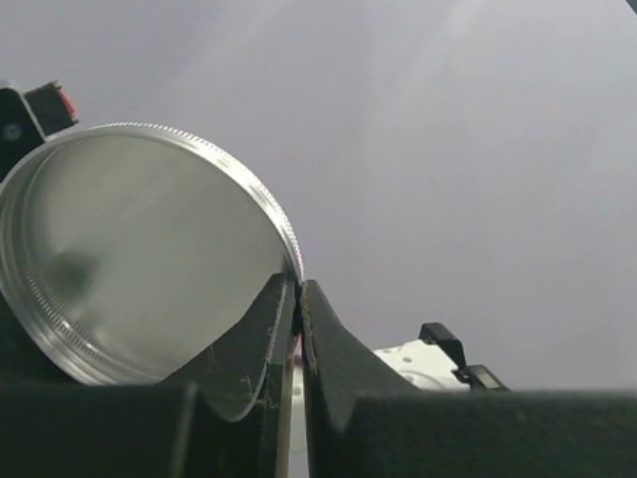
Guess how far the spot at [34, 54] is from the lens. Tell me briefly.
About 29.5 in from the camera.
What is the depth value of the spot at [177, 143]? Tell me briefly.
Roughly 5.3 in.
What's the depth of the spot at [458, 331] in this frame? Tell me briefly.
Looks like 32.0 in.
What's the depth of the spot at [421, 302] in this frame? Answer in a sentence.
Its depth is about 31.8 in.
Camera distance of the spot at [292, 70]? Answer in a sentence.
The spot at [292, 70] sits about 30.6 in away.
